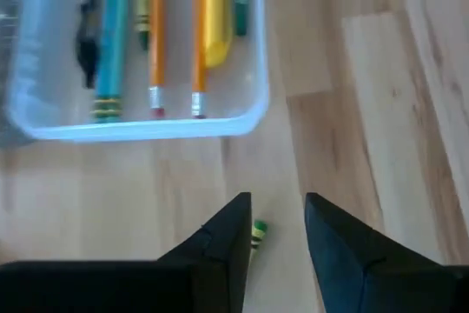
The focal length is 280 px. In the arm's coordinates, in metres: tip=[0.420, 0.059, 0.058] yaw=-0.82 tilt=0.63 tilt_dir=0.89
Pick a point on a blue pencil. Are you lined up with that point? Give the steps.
Blue pencil: at (107, 112)
Going straight down, the gripper lands at: (283, 217)
Offset right in the image ~ -0.108 m
Offset up in the image ~ 0.063 m
Image right, in the arm's axes = (cos(yaw), sin(yaw)) = (cos(-0.82), sin(-0.82)) = (0.682, -0.731)
Image up, in the arm's axes = (-sin(yaw), cos(yaw)) = (0.731, 0.682)
Move = offset right * image right + offset up * image up = -0.108 * (0.682, -0.731) + 0.063 * (0.731, 0.682) = (-0.028, 0.122) m
Target = tip + move = (0.420, 0.059) + (-0.028, 0.122) = (0.392, 0.181) m
Length of the move = sqrt((-0.028)**2 + 0.122**2) = 0.125 m
Lined up (within 0.02 m)? 0.125 >= 0.02, so no
